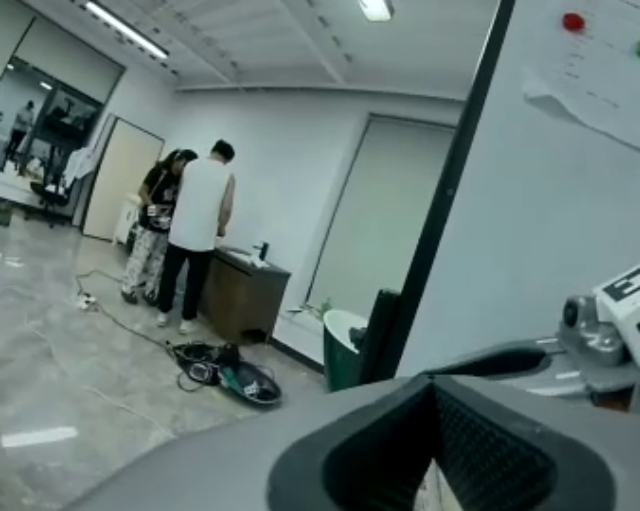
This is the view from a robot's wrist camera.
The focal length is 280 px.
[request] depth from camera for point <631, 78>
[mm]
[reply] I'd say 160 millimetres.
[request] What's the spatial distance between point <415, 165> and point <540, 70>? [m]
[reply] It's about 2.481 metres.
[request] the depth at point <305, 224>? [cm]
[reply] 304.7 centimetres, roughly.
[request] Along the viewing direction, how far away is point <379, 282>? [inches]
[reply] Point <379, 282> sits about 102.2 inches away.
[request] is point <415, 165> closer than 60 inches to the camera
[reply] No.
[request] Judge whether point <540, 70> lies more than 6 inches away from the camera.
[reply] Yes.
